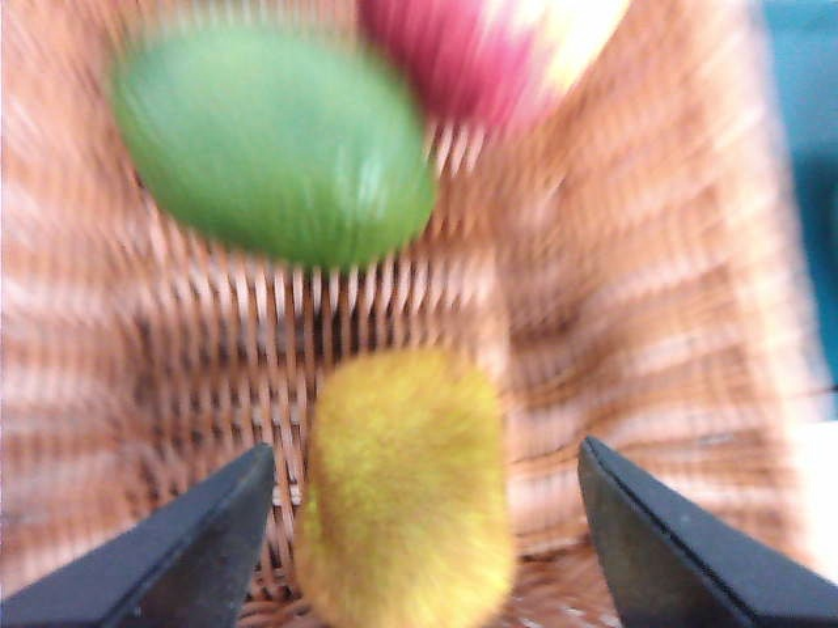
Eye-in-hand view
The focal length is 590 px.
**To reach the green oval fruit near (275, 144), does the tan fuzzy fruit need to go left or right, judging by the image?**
left

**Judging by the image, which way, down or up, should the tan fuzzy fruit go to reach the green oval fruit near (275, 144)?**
up

